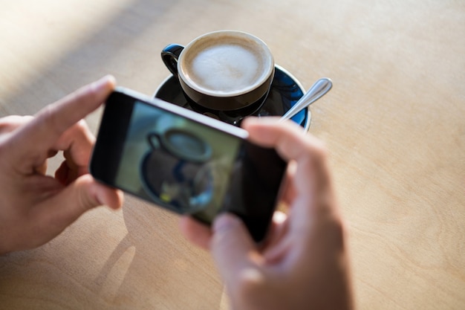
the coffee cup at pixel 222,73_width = 4 inches
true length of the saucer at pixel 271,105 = 6 inches
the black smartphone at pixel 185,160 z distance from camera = 18 inches
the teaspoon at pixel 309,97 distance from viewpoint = 22 inches
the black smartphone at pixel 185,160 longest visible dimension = 5 inches
